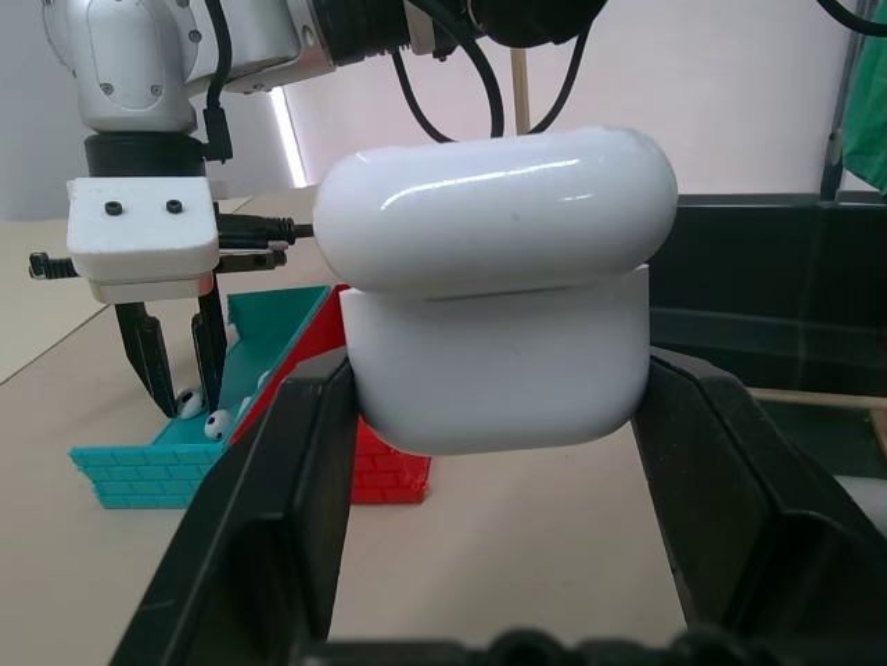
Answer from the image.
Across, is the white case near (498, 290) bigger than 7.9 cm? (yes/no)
no
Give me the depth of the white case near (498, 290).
7.6 cm
